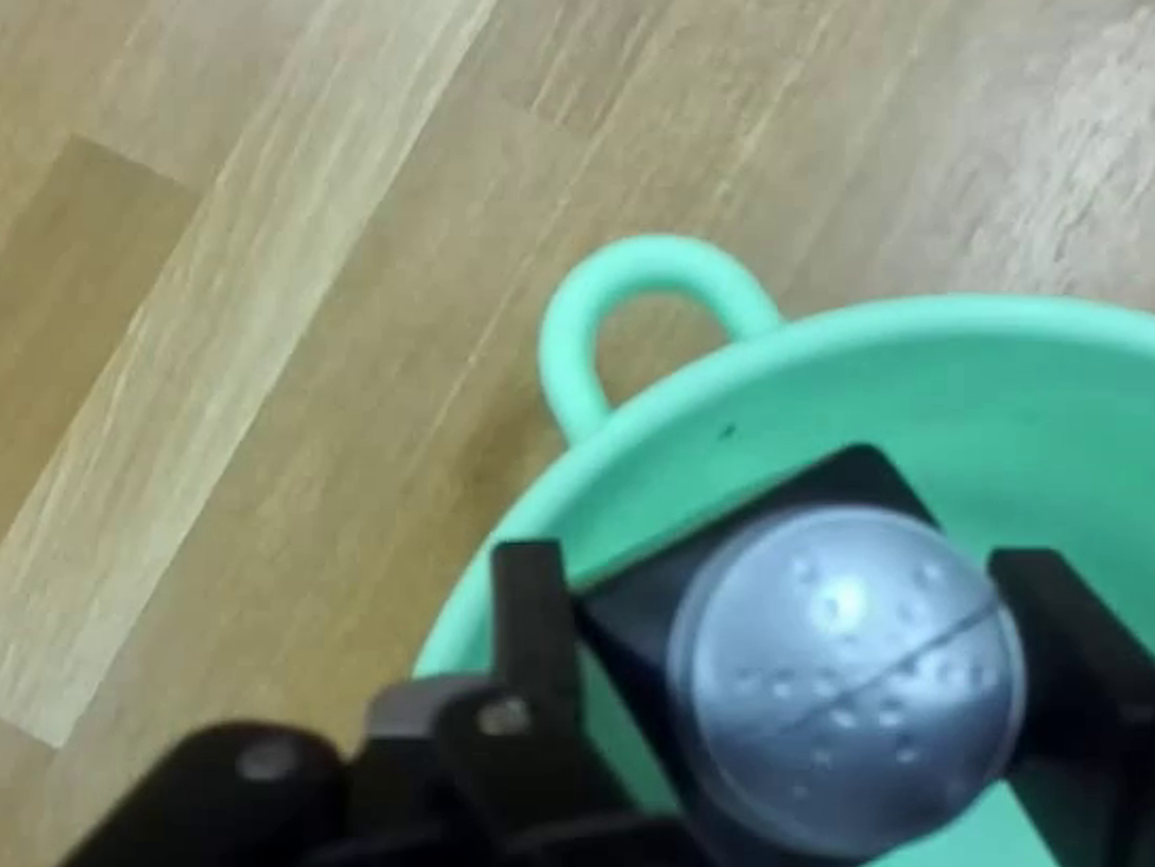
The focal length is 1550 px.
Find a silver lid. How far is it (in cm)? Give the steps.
Pixel: (840, 651)
Opposite edges: (812, 510), (883, 850)
Span in pixels = √((883 - 812)² + (850 - 510)²) = 347 px
Real span ≈ 3.2 cm
Depth = focal length × real span / span in pixels = 1550 × 3.2 / 347 = 14.3 cm
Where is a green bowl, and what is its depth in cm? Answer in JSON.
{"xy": [1094, 433], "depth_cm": 21.6}
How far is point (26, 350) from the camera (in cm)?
26.6
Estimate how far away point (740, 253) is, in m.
0.260
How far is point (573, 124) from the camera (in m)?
0.265
